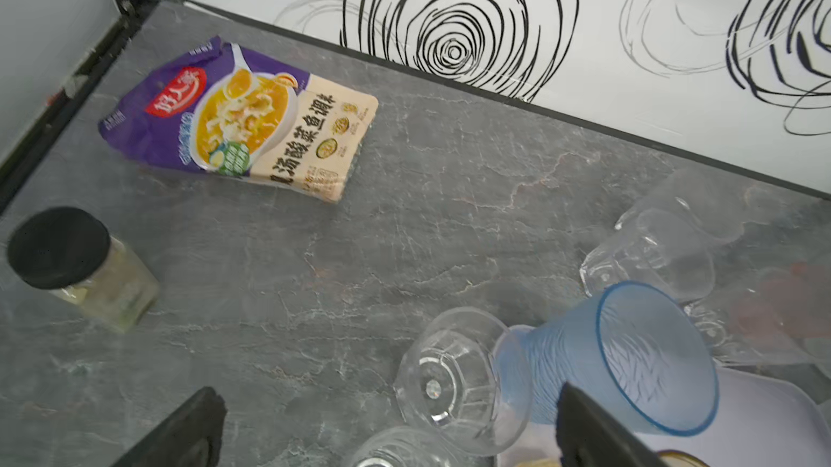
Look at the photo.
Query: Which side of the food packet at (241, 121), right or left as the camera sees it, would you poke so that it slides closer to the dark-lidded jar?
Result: right
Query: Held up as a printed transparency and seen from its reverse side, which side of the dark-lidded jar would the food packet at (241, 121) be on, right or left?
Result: left
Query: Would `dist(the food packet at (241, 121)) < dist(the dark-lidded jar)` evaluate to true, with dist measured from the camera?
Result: no
